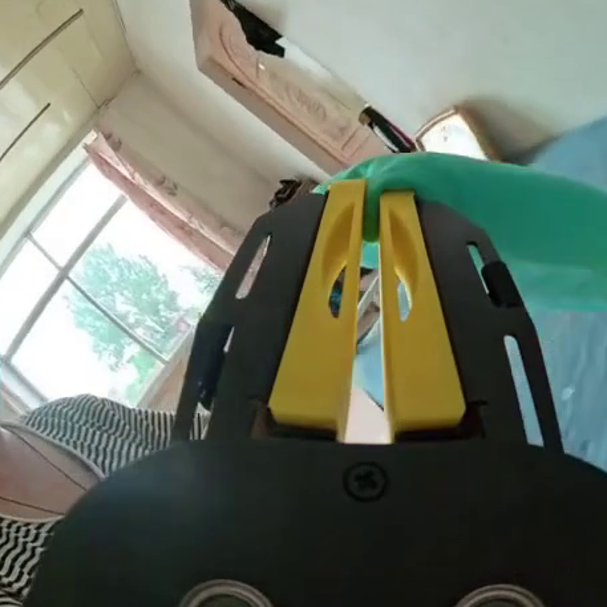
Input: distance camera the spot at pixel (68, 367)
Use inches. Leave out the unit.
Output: 146.4
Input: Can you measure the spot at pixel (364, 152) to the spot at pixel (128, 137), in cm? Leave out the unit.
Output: 256.3
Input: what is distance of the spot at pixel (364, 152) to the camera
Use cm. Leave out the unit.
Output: 221.6
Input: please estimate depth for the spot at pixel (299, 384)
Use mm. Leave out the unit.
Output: 72
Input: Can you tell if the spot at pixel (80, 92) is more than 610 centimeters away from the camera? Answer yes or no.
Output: No
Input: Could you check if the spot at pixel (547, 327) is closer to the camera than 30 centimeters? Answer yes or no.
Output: No
